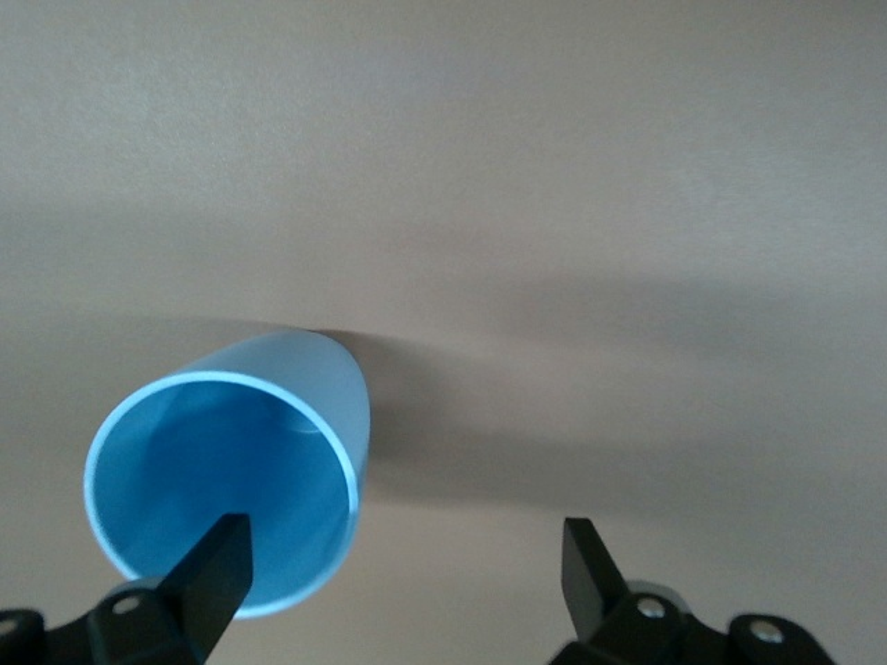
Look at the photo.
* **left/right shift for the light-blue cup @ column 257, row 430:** Left by 7 cm
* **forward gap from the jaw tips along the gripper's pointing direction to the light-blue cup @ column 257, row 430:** 8 cm
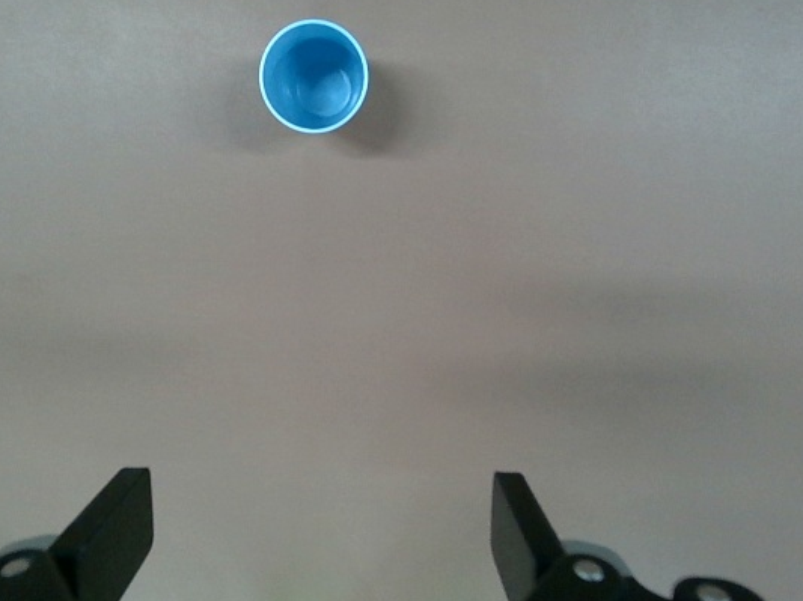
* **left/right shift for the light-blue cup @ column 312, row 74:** Left by 3 cm
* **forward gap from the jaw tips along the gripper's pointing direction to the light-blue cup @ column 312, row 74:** 38 cm
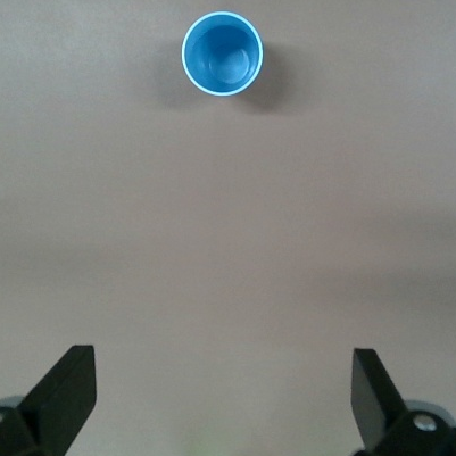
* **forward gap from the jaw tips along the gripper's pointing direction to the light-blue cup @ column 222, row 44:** 38 cm
